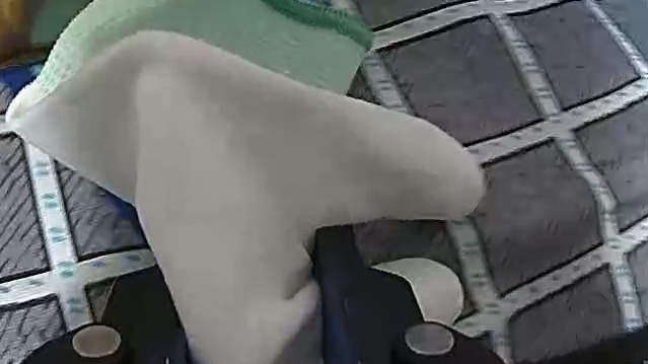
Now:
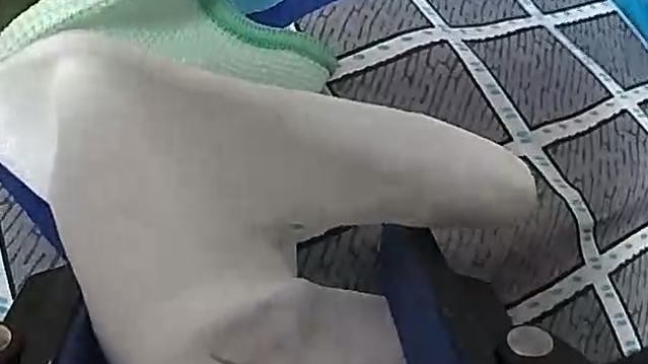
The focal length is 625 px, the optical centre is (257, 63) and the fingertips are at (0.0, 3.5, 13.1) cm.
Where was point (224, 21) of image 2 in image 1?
[283, 4]
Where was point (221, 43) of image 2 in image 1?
[280, 26]
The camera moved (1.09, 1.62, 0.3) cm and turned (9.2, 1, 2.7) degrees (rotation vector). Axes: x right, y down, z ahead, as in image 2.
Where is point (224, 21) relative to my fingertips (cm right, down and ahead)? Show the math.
Same point in image 1: (283, 4)
Lens distortion: small
Corrected for the turn = (283, 4) rotated by (-9.2, -1, -2.7) degrees = (272, 104)
Shift in y = 104 − 21 = 83 px
Pixels from centre = 104 − 63 = 41 px
Depth = (focal length × move down − pixels from centre × move ahead) / shift = (625 × 1.62 − 41 × 0.3) / 83 = (1012.5 − 12.3) / 83 = 1000.2 / 83 = 12.1 cm
Right of the camera = (x − centre x) × depth / focal length = (224 − 257) × 12.1 / 625 = -0.6 cm
Down from the camera = (y − centre y) × depth / focal length = (21 − 63) × 12.1 / 625 = -0.8 cm
From the fingertips = (right, down, depth) − fingertips = (-0.6, -0.8, 12.1) − (0.0, 3.5, 13.1) = (-0.6, -4.3, -1.0) cm
Between the fingers? no
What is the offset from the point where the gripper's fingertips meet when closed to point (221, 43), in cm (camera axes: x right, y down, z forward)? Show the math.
Same point in image 1: (280, 26)
Lens distortion: small
Corrected for the turn = (280, 26) rotated by (-9.2, -1, -2.7) degrees = (270, 126)
Shift in y = 126 − 43 = 83 px
Pixels from centre = 126 − 63 = 63 px
Depth = (focal length × move down − pixels from centre × move ahead) / shift = (625 × 1.62 − 63 × 0.3) / 83 = (1012.5 − 18.9) / 83 = 993.6 / 83 = 12.0 cm
Right of the camera = (x − centre x) × depth / focal length = (221 − 257) × 12.0 / 625 = -0.7 cm
Down from the camera = (y − centre y) × depth / focal length = (43 − 63) × 12.0 / 625 = -0.4 cm
From the fingertips = (right, down, depth) − fingertips = (-0.7, -0.4, 12.0) − (0.0, 3.5, 13.1) = (-0.7, -3.9, -1.1) cm
Between the fingers? no
